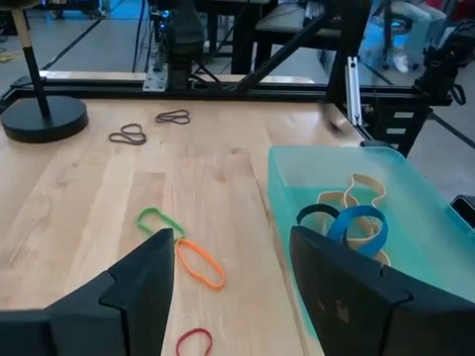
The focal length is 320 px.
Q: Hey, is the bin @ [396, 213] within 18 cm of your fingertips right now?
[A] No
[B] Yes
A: A
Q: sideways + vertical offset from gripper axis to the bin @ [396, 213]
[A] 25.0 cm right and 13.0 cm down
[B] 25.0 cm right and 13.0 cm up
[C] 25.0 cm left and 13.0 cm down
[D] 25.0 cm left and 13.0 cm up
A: A
